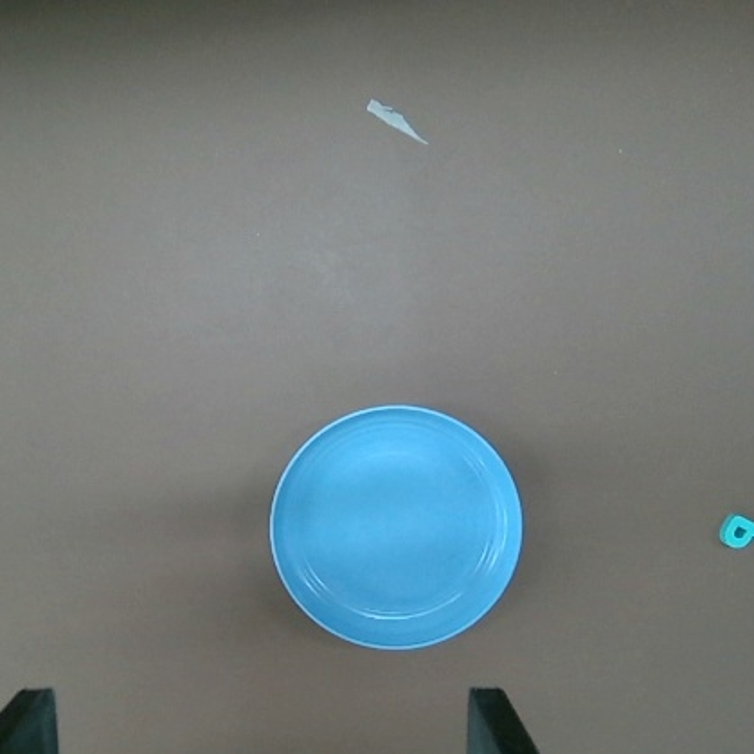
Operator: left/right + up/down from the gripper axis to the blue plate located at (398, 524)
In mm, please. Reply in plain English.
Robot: Go 83 mm right and 42 mm down.
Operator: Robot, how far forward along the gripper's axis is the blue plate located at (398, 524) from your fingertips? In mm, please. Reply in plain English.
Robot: The blue plate located at (398, 524): 402 mm.
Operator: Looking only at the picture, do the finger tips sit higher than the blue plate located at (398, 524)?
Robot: No.
